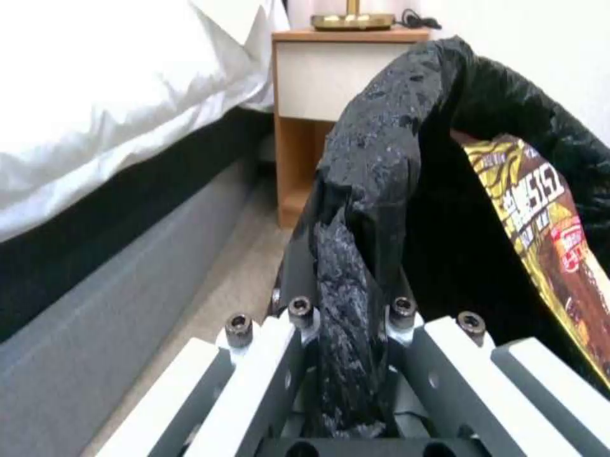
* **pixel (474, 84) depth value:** 16 cm
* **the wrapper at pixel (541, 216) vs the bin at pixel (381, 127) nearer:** the bin
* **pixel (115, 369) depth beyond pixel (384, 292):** 45 cm
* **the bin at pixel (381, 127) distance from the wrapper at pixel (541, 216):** 11 cm
